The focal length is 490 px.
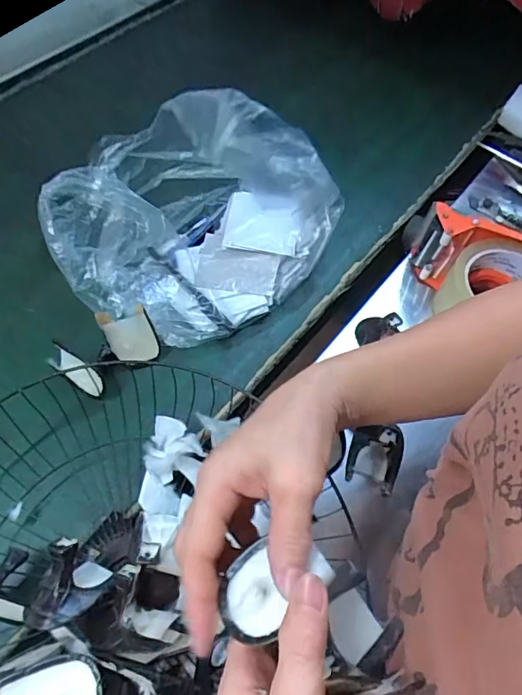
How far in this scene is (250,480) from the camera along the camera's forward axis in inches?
10.42

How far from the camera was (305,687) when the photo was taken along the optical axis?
0.694 feet

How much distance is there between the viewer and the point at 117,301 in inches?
20.63

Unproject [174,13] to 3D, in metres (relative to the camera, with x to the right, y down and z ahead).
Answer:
(-0.131, -0.510, 0.754)

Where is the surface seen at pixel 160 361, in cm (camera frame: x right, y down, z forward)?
(-10.3, 1.4, 50.3)

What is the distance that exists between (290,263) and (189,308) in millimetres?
126

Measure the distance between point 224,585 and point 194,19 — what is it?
85.3 centimetres

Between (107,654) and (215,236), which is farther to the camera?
(215,236)

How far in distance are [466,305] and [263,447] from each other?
18.4 centimetres

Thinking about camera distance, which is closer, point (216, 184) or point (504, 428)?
point (504, 428)

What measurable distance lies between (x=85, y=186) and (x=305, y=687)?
483 millimetres

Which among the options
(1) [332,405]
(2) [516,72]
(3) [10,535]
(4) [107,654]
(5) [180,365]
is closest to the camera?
(1) [332,405]

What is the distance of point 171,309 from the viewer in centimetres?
52.3

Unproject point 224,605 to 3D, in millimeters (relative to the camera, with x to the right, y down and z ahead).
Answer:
(-20, 139, 262)

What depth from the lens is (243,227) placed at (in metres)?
0.538

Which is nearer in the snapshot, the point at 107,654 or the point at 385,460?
the point at 107,654

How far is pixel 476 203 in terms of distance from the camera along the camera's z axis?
61.8cm

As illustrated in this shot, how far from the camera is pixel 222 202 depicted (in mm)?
615

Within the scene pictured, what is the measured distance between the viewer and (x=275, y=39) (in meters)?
0.872

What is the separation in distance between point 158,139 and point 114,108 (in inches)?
10.54

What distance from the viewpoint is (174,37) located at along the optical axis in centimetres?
79.8

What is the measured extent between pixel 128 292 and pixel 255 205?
0.173m

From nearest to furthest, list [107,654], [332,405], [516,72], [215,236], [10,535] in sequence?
[332,405], [107,654], [10,535], [215,236], [516,72]
